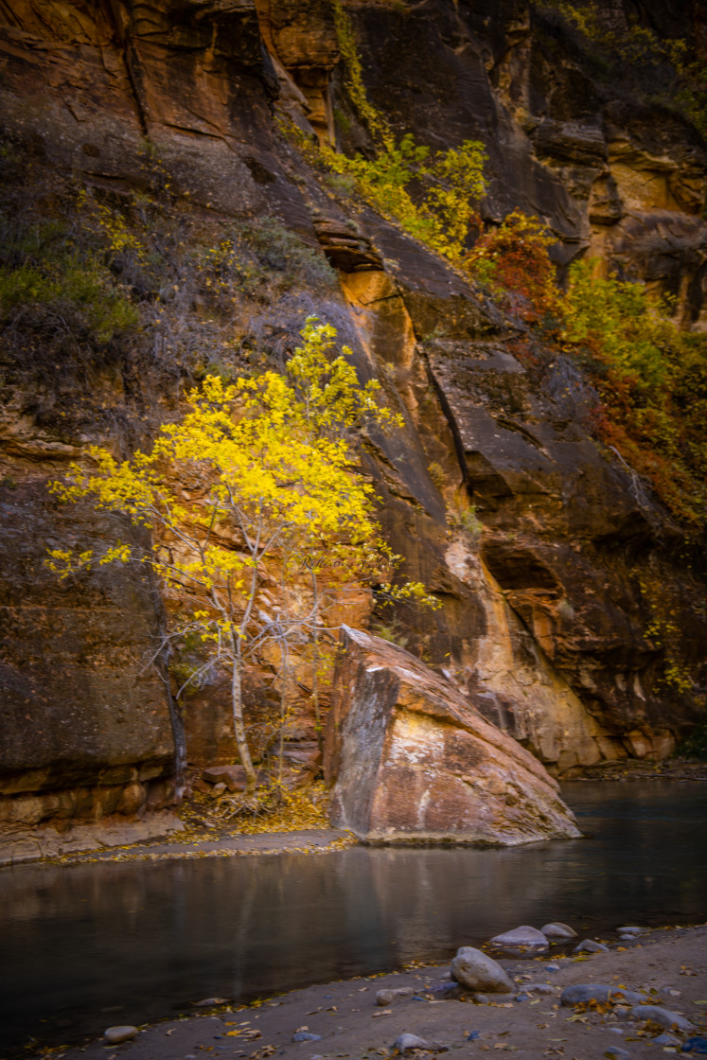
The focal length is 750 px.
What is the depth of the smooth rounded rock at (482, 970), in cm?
453.1
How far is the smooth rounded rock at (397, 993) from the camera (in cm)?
452.0
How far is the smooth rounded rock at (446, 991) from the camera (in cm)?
452.7
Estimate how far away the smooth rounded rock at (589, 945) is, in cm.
545.7
